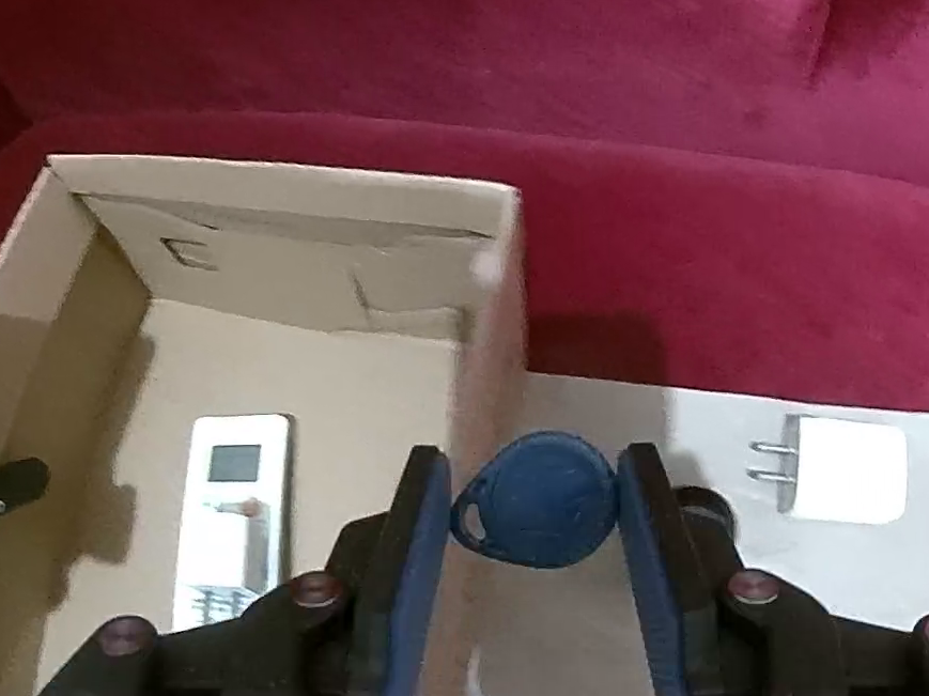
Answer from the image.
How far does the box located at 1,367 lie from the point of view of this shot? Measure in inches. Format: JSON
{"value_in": 8.1}
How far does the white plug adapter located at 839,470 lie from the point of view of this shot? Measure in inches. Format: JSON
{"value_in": 9.6}
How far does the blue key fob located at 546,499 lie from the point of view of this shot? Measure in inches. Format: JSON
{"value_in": 4.9}
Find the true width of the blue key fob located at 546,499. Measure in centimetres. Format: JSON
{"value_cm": 3.0}
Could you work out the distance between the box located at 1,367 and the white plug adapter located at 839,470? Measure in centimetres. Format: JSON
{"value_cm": 35.1}
